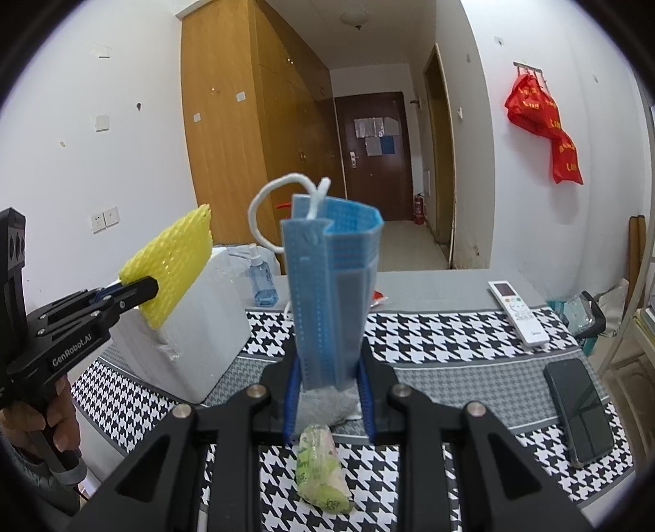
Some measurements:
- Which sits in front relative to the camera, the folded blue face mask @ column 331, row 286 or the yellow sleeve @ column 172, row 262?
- The folded blue face mask
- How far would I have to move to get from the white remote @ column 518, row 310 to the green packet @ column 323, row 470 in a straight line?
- 0.373 meters
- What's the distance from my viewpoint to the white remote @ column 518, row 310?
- 0.326 meters
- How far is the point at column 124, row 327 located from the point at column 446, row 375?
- 0.417 meters
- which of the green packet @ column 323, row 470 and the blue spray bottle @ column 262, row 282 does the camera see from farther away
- The blue spray bottle
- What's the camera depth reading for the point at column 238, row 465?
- 0.045 meters
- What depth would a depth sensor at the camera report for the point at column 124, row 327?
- 0.238 meters
